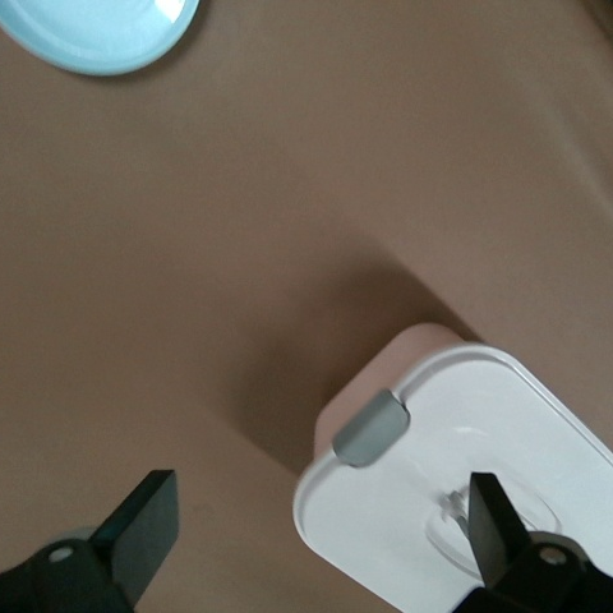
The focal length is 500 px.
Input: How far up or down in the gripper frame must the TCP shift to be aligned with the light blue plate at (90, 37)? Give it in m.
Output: Up 0.269 m.
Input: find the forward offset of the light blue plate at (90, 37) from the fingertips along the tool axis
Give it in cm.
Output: 27.1 cm.
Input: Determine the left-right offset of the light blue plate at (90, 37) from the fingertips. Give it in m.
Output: Left 0.211 m.
